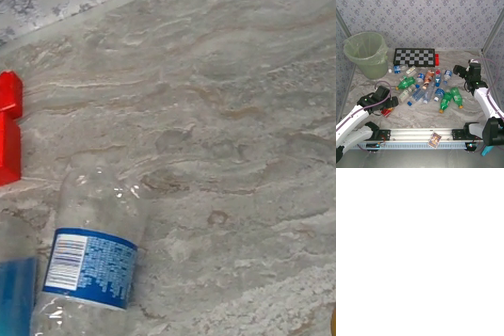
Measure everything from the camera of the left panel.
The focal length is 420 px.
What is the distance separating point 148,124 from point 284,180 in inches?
4.76

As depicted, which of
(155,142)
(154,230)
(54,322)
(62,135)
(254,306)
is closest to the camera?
(54,322)

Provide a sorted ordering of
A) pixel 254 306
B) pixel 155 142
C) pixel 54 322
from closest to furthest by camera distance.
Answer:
pixel 54 322, pixel 254 306, pixel 155 142

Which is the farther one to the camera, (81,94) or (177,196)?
(81,94)

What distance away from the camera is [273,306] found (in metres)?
0.270

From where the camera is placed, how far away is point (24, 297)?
0.928 ft

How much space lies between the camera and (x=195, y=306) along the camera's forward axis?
280mm

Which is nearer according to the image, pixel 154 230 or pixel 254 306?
pixel 254 306

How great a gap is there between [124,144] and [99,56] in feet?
0.376

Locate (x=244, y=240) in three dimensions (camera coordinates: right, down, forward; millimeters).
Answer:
(52, 49, 293)

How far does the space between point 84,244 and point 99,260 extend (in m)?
0.014

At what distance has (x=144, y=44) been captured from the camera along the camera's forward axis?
1.329ft

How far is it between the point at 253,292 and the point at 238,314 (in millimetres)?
17

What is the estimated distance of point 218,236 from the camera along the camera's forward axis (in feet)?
0.980

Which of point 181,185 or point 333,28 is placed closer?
point 181,185

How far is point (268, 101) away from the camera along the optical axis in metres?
0.341

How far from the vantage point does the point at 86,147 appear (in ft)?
1.190

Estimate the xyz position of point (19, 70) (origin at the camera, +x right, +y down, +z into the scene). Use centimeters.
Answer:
(-16.1, -10.5, 43.4)

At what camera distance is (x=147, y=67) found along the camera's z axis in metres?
0.389

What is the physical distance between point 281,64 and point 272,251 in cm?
15.9

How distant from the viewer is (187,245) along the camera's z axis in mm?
301

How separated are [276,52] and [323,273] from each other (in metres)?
0.187

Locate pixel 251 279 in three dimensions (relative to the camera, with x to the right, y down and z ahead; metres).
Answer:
(0.053, 0.072, 0.280)
